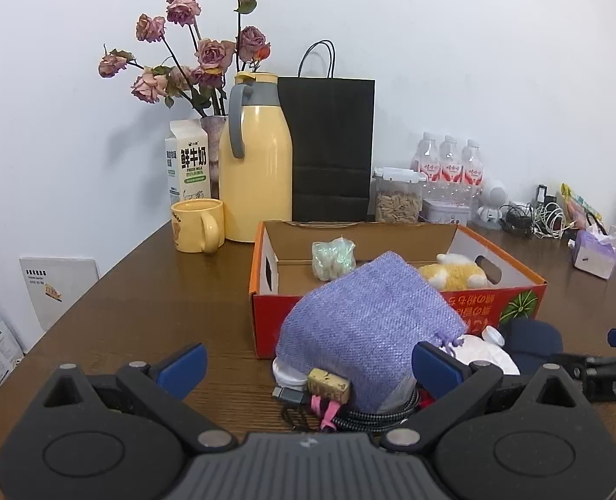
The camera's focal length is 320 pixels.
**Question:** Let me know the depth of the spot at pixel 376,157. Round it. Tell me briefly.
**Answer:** Roughly 77 cm from the viewpoint.

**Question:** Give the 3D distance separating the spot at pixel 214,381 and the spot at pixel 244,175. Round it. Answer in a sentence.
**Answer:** My estimate is 37 cm.

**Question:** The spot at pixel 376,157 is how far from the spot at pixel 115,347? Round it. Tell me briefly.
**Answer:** Close to 69 cm.

